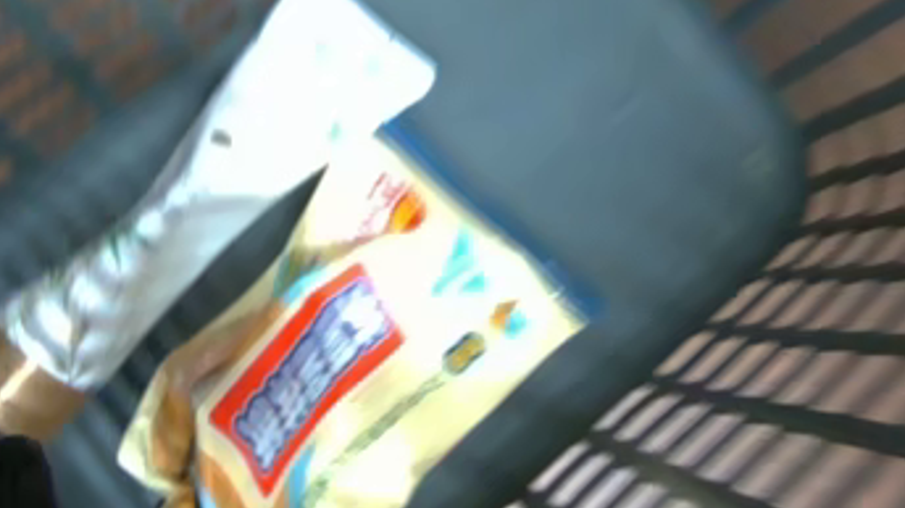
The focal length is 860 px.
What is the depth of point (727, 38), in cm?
41.8
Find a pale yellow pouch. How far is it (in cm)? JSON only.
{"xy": [317, 396], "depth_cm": 34.1}
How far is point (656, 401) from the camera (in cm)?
34.4
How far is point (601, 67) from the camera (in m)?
0.416
